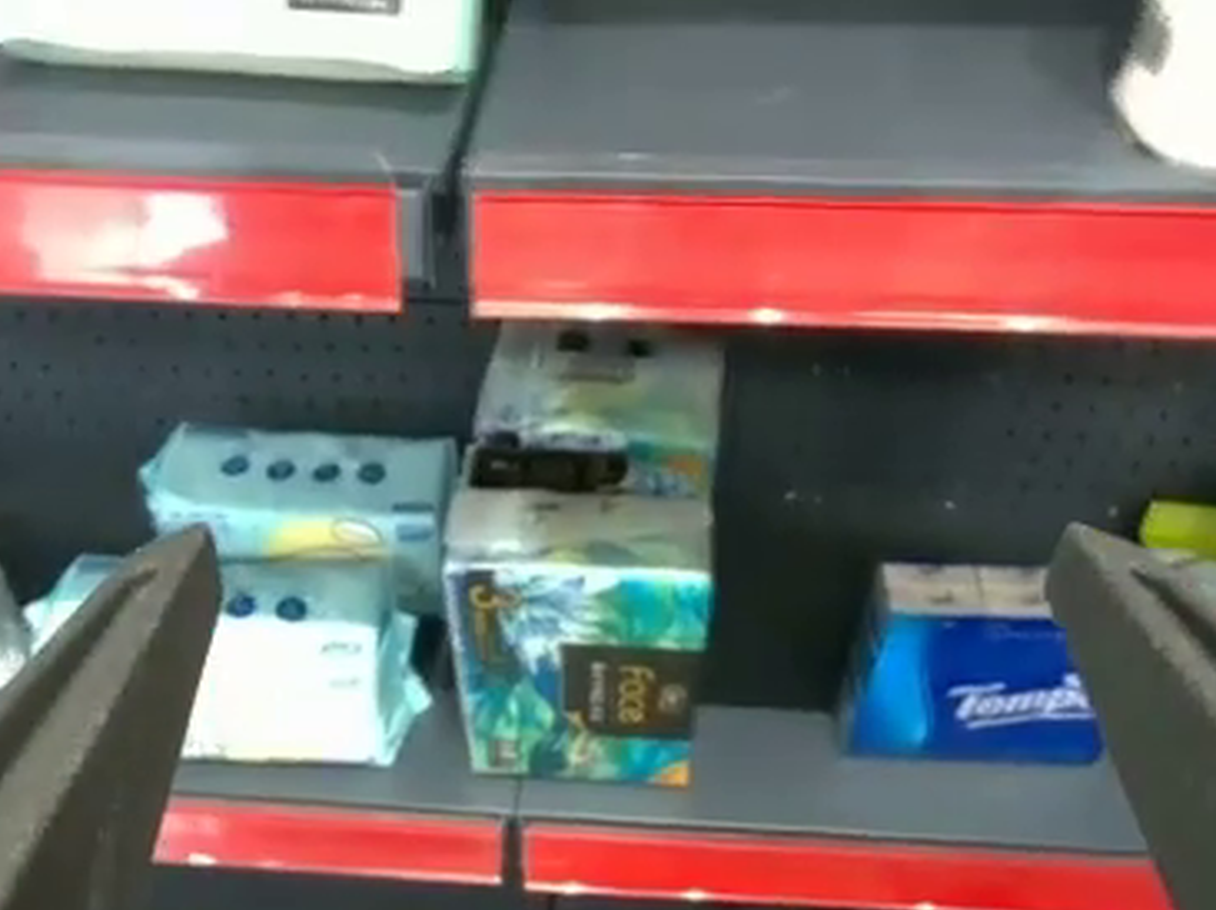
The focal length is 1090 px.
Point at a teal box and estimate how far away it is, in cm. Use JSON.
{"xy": [573, 569], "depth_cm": 52.7}
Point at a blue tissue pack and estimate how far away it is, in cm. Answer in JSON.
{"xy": [965, 692], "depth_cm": 62.3}
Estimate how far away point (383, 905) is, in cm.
100.3
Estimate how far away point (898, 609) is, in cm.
58.2
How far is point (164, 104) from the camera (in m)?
0.373
